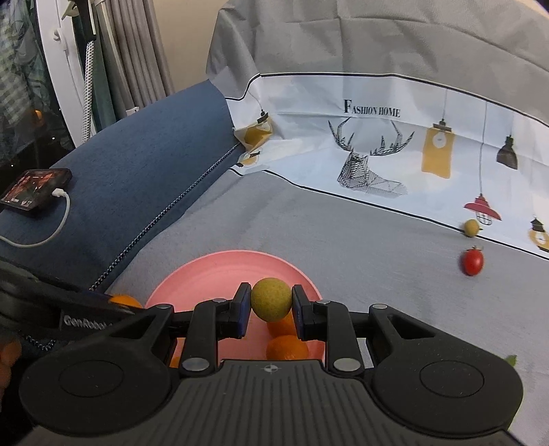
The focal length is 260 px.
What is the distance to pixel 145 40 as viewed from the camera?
0.660 metres

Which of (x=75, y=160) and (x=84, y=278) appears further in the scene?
(x=75, y=160)

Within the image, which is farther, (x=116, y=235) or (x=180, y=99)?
(x=180, y=99)

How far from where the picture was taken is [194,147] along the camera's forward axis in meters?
0.414

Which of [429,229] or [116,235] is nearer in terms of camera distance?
[116,235]

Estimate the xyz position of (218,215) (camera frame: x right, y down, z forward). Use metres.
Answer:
(-0.082, -0.022, 0.386)

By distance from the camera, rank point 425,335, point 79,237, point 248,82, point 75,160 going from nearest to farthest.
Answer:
point 425,335, point 79,237, point 75,160, point 248,82

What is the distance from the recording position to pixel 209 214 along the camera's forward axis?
0.386 m

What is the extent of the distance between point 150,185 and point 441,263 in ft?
1.382

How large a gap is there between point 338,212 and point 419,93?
29.2cm

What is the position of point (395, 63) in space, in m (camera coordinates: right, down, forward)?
(0.235, -0.318, 0.373)

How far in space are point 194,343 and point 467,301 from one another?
319 mm

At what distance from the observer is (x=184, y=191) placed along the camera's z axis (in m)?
0.412

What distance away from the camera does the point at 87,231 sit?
0.839 ft

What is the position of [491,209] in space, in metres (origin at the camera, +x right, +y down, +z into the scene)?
(0.394, -0.037, 0.335)

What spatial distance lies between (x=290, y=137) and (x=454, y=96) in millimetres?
371

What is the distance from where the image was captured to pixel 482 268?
0.265 m

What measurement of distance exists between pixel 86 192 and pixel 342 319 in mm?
319

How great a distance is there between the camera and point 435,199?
1.223 feet

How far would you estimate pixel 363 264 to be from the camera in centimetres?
30.8

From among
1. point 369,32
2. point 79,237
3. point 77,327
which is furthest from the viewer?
point 369,32

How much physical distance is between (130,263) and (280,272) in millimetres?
206

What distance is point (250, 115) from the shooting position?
0.476 metres
